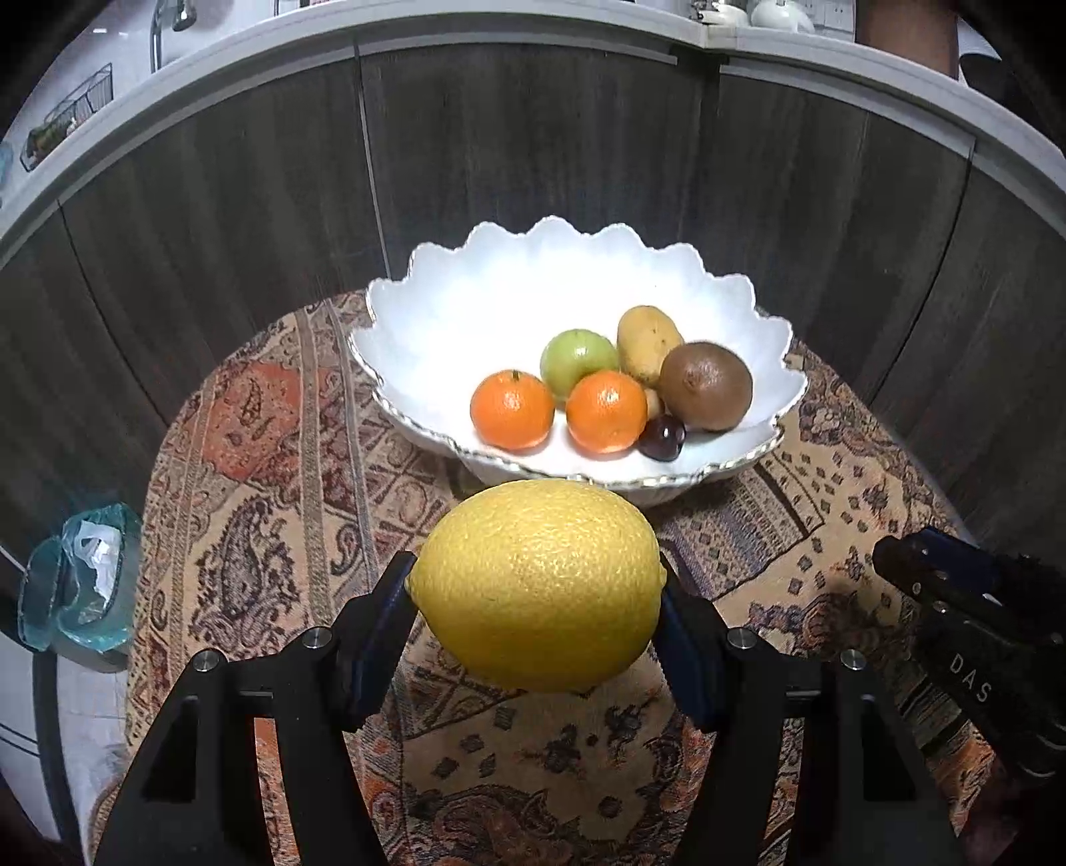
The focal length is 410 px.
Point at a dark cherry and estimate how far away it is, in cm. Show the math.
Pixel: (663, 437)
Endpoints: (653, 460), (673, 418)
Size in the image = sqrt((673 - 653)^2 + (460 - 418)^2) = 47 px
Actual size: about 2.6 cm
Distance from the camera = focal length * actual size / size in the image = 410 * 2.6 / 47 = 22.7 cm
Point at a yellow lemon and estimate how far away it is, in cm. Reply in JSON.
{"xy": [540, 582], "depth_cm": 8.2}
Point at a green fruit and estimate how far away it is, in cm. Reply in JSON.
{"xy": [576, 360], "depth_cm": 23.2}
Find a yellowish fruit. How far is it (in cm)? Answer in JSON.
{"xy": [646, 340], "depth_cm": 25.5}
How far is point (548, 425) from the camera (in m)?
0.225
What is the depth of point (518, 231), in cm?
47.1
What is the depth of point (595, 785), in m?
0.128
